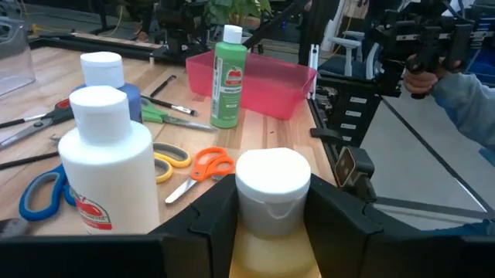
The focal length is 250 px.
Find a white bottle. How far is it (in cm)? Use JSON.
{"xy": [105, 147], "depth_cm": 13.3}
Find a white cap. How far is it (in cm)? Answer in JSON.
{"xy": [100, 62], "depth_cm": 17.9}
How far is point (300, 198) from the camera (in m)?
0.086
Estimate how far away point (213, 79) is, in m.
0.409
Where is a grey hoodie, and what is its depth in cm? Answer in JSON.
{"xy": [461, 95], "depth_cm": 61.9}
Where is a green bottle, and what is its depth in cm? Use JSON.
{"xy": [230, 51], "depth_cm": 37.6}
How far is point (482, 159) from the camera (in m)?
2.279
